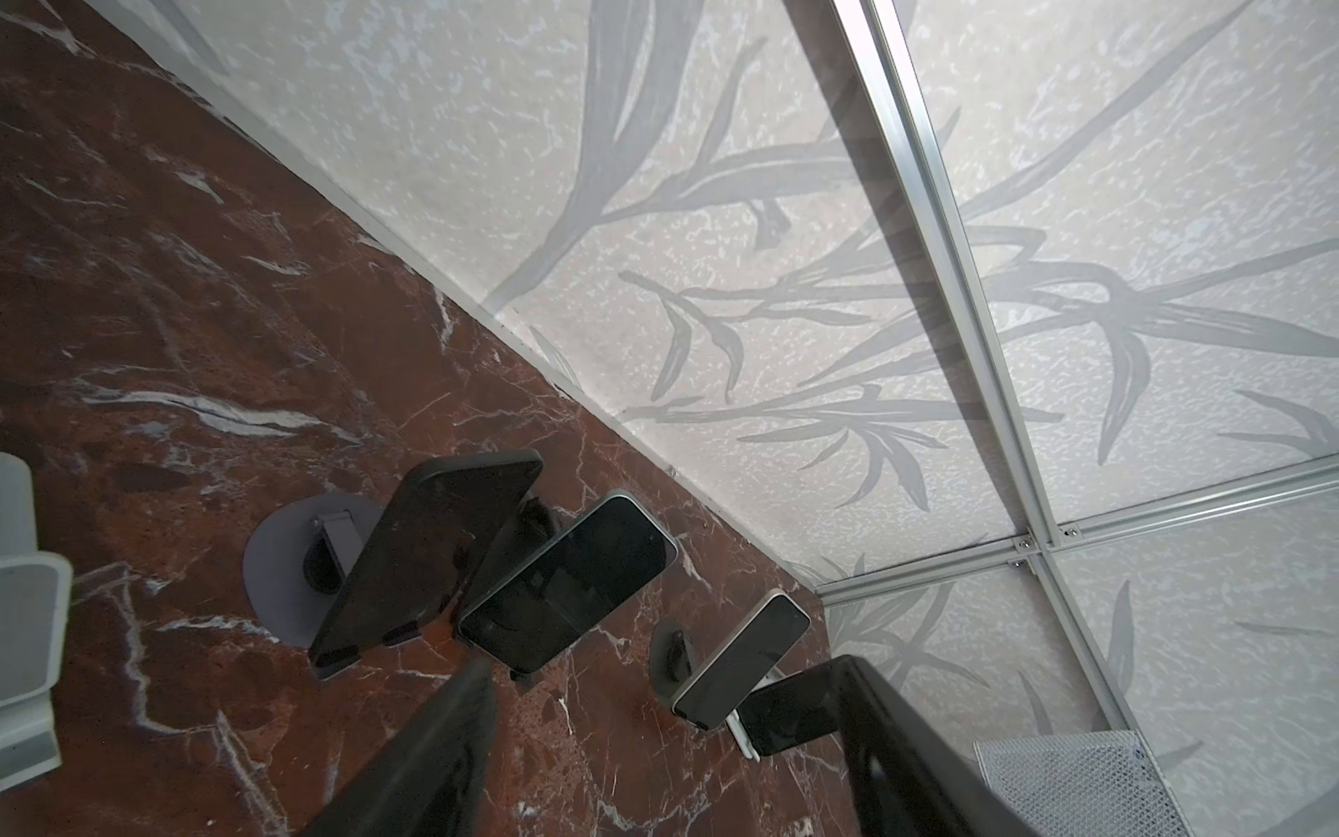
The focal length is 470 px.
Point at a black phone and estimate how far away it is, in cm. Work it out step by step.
Pixel: (588, 570)
Edge pixels: (481, 649), (655, 521)
Size in the image = √((655 − 481)² + (649 − 521)²) = 216 px
Real size ≈ 14.7 cm
Distance from the camera = focal length × real size ÷ size in the image = 470 × 14.7 ÷ 216 = 32.0 cm
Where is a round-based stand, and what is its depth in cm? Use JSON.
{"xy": [290, 605], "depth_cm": 26.4}
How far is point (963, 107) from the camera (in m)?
0.358
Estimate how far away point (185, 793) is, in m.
0.212
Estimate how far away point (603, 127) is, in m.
0.376
